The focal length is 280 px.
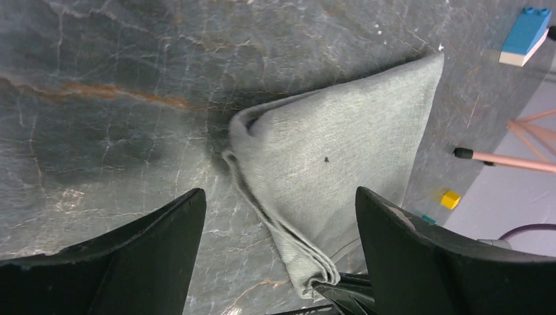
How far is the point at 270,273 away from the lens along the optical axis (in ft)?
0.930

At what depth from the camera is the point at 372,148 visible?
0.926ft

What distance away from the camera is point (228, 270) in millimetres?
236

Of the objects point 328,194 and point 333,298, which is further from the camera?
point 333,298

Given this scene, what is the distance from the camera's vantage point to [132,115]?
13.4 cm

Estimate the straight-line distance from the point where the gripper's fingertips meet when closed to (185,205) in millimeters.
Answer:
50

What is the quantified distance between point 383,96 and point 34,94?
0.223m

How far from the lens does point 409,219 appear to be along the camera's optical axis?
0.098 meters

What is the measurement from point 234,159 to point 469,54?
34.2 cm

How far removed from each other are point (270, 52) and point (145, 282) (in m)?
0.134

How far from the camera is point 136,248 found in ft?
0.255

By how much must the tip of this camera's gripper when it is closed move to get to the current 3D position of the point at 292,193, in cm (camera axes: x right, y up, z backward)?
(1.1, -1.1, -8.5)

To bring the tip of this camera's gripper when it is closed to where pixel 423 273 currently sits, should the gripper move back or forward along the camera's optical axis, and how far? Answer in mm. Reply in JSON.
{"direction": "back", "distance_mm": 73}

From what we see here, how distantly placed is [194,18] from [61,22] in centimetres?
5.1

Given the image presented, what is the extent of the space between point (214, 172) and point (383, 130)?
0.178 meters

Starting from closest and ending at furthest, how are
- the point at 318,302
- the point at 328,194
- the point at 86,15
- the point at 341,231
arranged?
the point at 86,15 → the point at 328,194 → the point at 341,231 → the point at 318,302

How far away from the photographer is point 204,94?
0.152 metres

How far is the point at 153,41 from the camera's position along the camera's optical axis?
125 millimetres

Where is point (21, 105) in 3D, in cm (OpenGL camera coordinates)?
(-9.9, 2.0, -10.7)

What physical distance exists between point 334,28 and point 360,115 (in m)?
0.074

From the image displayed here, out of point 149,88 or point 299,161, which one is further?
point 299,161

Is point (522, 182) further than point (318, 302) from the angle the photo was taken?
Yes

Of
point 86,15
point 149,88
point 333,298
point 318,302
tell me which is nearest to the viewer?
point 86,15

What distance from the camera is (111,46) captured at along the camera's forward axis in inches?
4.57

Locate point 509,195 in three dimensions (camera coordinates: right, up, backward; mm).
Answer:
(588, -96, -726)

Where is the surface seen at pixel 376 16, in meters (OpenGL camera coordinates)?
(0.071, 0.106, -0.211)

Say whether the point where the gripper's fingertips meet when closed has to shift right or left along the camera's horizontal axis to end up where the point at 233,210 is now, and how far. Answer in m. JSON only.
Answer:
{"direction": "left", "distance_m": 0.034}
